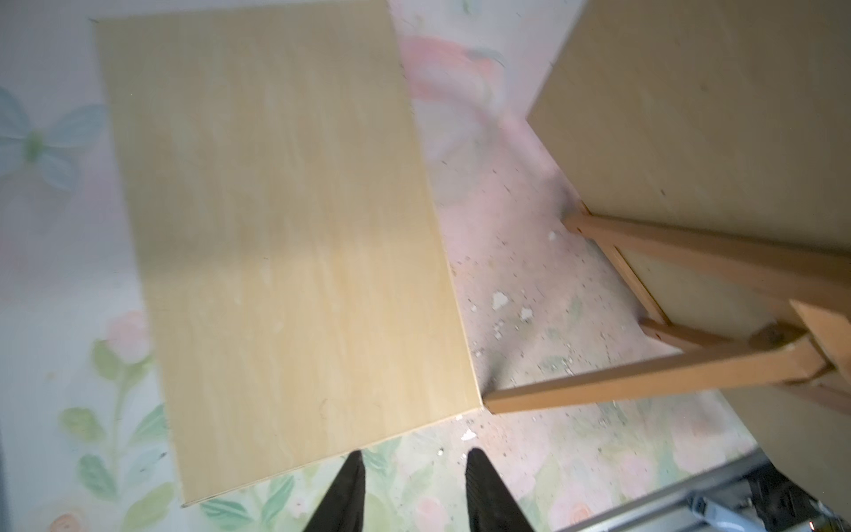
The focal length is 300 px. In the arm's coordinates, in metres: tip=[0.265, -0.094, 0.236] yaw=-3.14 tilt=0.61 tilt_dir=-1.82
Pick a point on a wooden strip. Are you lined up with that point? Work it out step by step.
Wooden strip: pixel (687, 377)
Spot straight below the gripper: (380, 363)
Error right in the picture ≈ 0.177 m
Error up in the picture ≈ 0.008 m, ignoring height (the point only appears below the landing spot because of the viewpoint)
Picture right, in the arm's axes = (cos(yaw), sin(yaw)) = (cos(-3.14), sin(-3.14)) = (-1.000, -0.002)
Picture up, in the arm's axes = (-sin(yaw), cos(yaw)) = (0.002, -1.000)
Move = error right × picture right + error up × picture up = 0.177 × (-1.000, -0.002) + 0.008 × (0.002, -1.000) = (-0.177, -0.008) m
New position = tip + move = (0.265, -0.094) + (-0.177, -0.008) = (0.088, -0.102) m
Distance to move = √((-0.177)² + (-0.008)²) = 0.177 m
Lined up (within 0.02 m)? 0.177 ≥ 0.02, so no
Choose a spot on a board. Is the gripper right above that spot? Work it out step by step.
Board: pixel (311, 351)
Spot straight below the gripper: (380, 363)
Error right in the picture ≈ -0.068 m
Error up in the picture ≈ 0.012 m
Picture right, in the arm's axes = (cos(yaw), sin(yaw)) = (cos(-3.14), sin(-3.14)) = (-1.000, -0.002)
Picture up, in the arm's axes = (-sin(yaw), cos(yaw)) = (0.002, -1.000)
Move = error right × picture right + error up × picture up = -0.068 × (-1.000, -0.002) + 0.012 × (0.002, -1.000) = (0.068, -0.012) m
New position = tip + move = (0.265, -0.094) + (0.068, -0.012) = (0.333, -0.106) m
Distance to move = √(0.068² + (-0.012)²) = 0.069 m
Lined up (within 0.02 m)? 0.069 ≥ 0.02, so no
